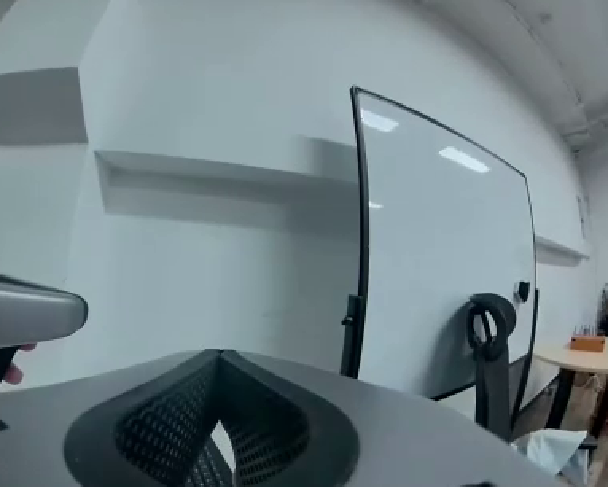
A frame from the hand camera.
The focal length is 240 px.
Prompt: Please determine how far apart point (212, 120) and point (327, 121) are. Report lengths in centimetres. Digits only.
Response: 38.1

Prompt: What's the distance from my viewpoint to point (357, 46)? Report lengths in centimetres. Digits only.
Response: 92.3

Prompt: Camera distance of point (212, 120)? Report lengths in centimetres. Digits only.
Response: 60.6

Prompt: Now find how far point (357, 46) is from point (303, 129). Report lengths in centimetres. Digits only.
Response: 60.1

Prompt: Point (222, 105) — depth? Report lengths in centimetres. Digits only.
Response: 62.3

